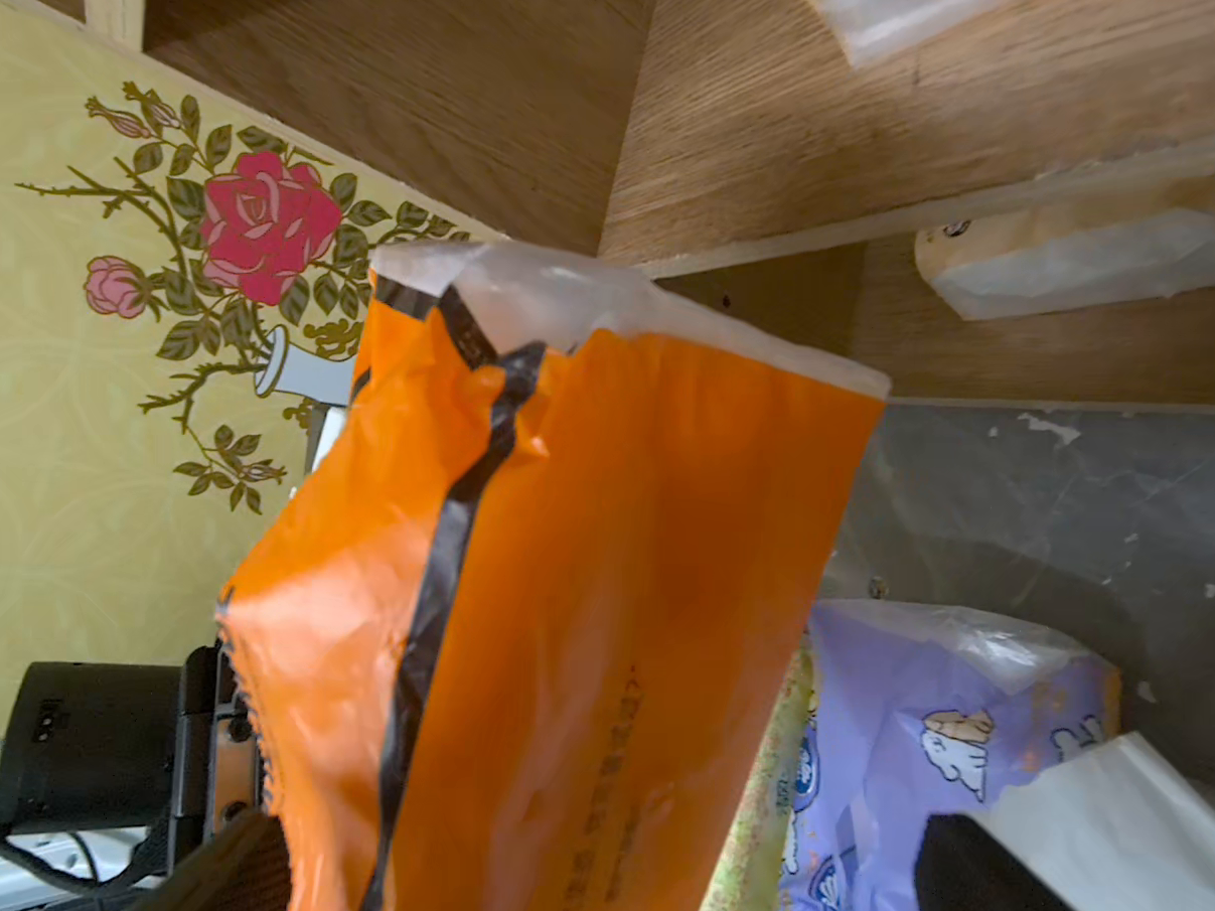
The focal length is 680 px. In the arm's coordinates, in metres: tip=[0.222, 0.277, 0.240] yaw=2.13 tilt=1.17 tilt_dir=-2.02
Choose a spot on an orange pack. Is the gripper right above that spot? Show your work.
Orange pack: pixel (519, 599)
Going straight down, the gripper lands at: (1013, 828)
Error right in the picture ≈ 0.013 m, ignoring height (the point only appears left of the landing spot because of the viewpoint)
Error up in the picture ≈ 0.028 m
Picture right, in the arm's axes = (cos(yaw), sin(yaw)) = (cos(2.13), sin(2.13)) = (-0.531, 0.848)
Picture up, in the arm's axes = (-sin(yaw), cos(yaw)) = (-0.848, -0.531)
Move = error right × picture right + error up × picture up = 0.013 × (-0.531, 0.848) + 0.028 × (-0.848, -0.531) = (-0.031, -0.004) m
Goal = tip + move = (0.222, 0.277) + (-0.031, -0.004) = (0.191, 0.273) m
Distance to move = √((-0.031)² + (-0.004)²) = 0.031 m
Lined up (within 0.02 m)? 0.031 ≥ 0.02, so no
